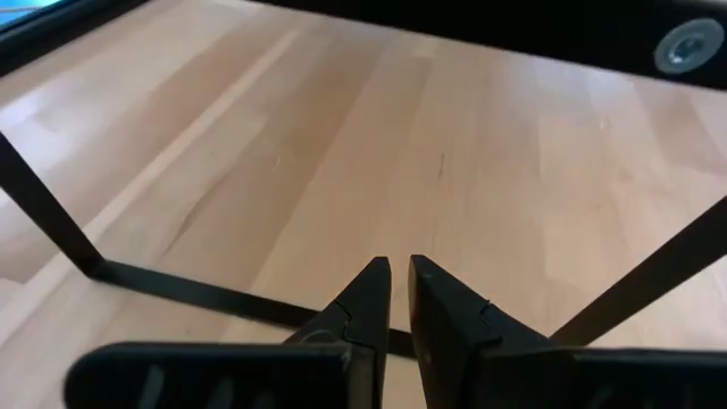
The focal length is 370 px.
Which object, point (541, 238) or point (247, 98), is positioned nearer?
point (541, 238)

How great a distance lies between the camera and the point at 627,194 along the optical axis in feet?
0.789

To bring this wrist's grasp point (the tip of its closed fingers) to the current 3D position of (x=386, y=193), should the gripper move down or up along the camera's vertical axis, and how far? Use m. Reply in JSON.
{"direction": "up", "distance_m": 0.028}

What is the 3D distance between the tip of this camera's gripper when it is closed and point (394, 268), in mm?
80

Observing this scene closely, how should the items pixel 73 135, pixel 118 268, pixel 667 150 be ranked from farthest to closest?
pixel 667 150 > pixel 73 135 > pixel 118 268

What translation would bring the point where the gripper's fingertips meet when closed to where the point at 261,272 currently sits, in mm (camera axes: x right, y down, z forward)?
(-62, 12, 71)

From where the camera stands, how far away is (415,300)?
9.3cm

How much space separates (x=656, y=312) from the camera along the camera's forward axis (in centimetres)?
18.5

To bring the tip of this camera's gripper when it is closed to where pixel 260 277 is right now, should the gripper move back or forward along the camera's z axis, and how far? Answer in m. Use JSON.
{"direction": "forward", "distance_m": 0.069}

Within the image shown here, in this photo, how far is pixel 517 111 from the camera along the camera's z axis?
0.292m

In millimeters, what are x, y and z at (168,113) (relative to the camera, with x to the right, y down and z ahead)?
(-137, -66, 252)

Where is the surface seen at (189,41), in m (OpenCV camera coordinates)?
(-0.154, -0.145, 0.317)

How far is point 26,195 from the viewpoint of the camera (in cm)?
13.0

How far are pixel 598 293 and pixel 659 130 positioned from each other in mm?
189

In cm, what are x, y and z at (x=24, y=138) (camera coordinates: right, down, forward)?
(-21.1, -4.3, 22.5)

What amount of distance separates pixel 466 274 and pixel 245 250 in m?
0.114

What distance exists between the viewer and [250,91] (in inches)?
10.89

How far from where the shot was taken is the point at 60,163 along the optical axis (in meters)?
0.214

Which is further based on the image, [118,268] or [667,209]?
[667,209]

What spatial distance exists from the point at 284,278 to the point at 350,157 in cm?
9.5

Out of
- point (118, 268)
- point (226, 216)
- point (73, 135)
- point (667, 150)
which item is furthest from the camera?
point (667, 150)

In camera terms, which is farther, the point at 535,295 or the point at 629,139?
the point at 629,139

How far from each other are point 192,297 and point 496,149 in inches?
8.29

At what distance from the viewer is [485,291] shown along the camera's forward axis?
18.5 centimetres

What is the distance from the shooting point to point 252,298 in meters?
0.171

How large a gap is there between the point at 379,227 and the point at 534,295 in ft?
0.285

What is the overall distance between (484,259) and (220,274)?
136mm
